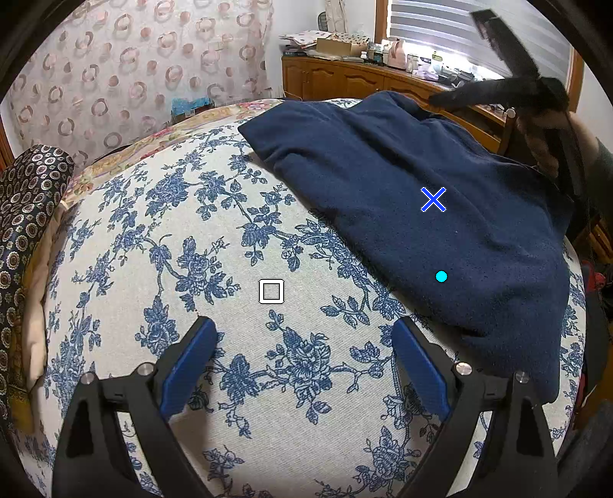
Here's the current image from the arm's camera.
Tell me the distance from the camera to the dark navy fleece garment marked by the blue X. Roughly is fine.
16 centimeters
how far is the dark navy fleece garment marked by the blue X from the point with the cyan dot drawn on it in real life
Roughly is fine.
7 centimeters
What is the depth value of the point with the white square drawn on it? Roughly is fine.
14 centimeters
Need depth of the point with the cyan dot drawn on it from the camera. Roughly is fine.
12 centimeters
